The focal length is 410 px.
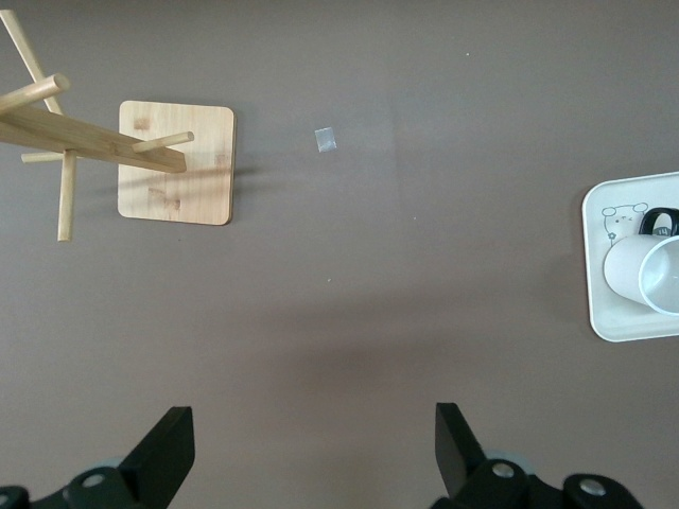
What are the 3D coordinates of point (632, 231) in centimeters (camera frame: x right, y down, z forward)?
(39.2, -3.7, 55.1)

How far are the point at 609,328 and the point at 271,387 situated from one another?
0.485m

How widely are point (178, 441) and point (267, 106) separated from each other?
50.4cm

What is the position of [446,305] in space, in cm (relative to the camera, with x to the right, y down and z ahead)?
(14.5, 6.6, 57.7)

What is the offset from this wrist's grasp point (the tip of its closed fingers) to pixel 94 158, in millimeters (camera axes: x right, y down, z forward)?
(-236, -162, 241)

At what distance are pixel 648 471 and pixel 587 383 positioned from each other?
0.158m

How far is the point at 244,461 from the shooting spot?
623 mm

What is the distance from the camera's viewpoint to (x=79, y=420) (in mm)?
631

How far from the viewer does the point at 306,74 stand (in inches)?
21.73

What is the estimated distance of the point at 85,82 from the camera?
1.871 ft

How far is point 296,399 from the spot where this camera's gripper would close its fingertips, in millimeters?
469

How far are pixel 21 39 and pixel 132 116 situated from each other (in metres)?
0.246

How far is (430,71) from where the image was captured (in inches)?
21.35

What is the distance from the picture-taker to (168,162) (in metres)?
0.521

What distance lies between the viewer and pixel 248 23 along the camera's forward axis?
54.8cm

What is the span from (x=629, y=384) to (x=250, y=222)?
582mm

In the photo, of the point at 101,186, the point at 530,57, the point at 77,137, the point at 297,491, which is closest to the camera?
the point at 77,137

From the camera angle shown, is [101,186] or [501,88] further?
[101,186]

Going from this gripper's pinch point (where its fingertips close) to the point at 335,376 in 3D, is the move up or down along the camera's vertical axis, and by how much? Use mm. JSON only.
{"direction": "down", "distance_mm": 110}

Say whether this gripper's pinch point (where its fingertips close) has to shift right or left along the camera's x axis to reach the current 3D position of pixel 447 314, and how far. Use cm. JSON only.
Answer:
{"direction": "right", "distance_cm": 15.7}

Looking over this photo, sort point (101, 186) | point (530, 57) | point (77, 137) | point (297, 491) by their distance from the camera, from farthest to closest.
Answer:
point (297, 491)
point (101, 186)
point (530, 57)
point (77, 137)

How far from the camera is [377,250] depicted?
0.574 m

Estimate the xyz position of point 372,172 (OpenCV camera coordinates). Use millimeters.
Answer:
(41, -118, 562)

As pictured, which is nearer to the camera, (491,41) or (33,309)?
(491,41)

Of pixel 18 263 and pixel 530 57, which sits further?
pixel 18 263

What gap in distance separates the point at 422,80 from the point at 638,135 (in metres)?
0.293

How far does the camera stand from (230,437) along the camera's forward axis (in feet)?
2.032
